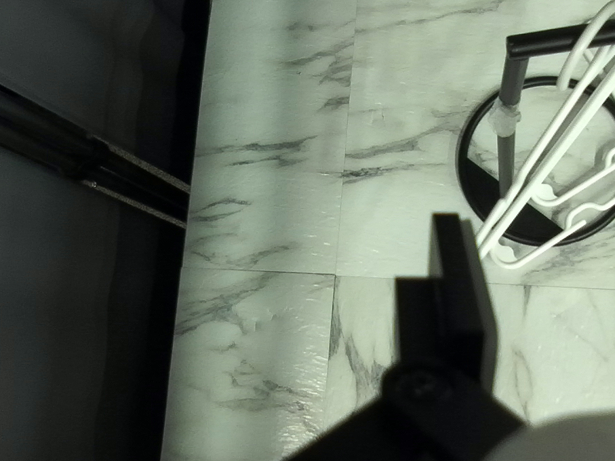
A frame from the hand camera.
1. Estimate how far from the lens the spot at pixel (231,217) is. (in cm)
roughly 74.1 centimetres
2. What is the Euclidean distance between the spot at pixel (231,217) and the spot at pixel (28,436) in cm?
roughly 27.3 centimetres
3. Camera distance of the spot at pixel (28,436) in cm?
roughly 69.5 centimetres
4. What's the range from the camera to the spot at pixel (371,11) in cm?
roughly 74.8 centimetres
5. Guess how far the spot at pixel (239,1) is from the lens. (in cm)
roughly 78.9 centimetres
6. Depth of the spot at pixel (2,113) from the viewer in cm?
roughly 65.6 centimetres
7. Depth reading at the spot at pixel (314,348) in cm?
roughly 69.3 centimetres
